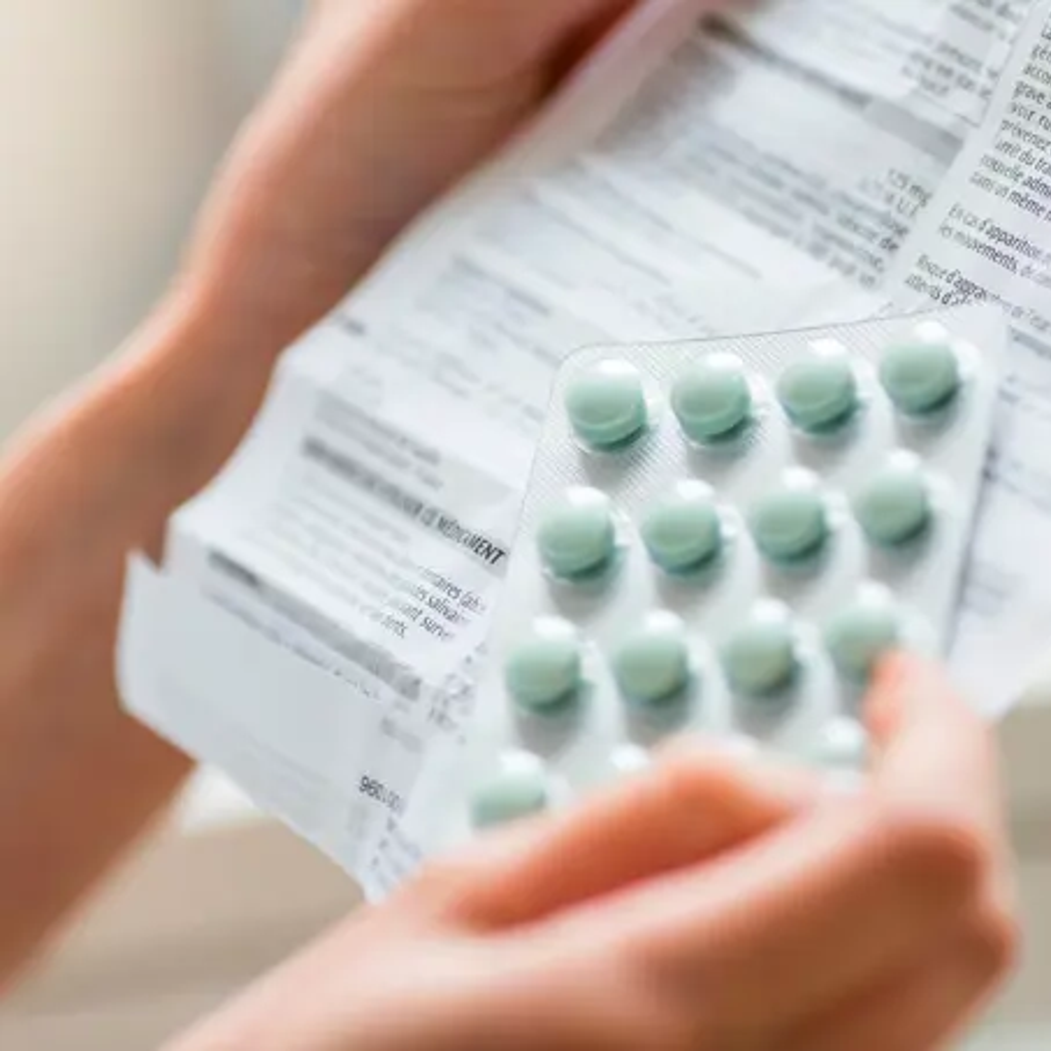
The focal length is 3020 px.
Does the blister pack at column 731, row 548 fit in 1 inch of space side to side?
no
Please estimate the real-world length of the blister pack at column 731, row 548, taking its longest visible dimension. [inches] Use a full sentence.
Tip to tip, the blister pack at column 731, row 548 measures about 4 inches.
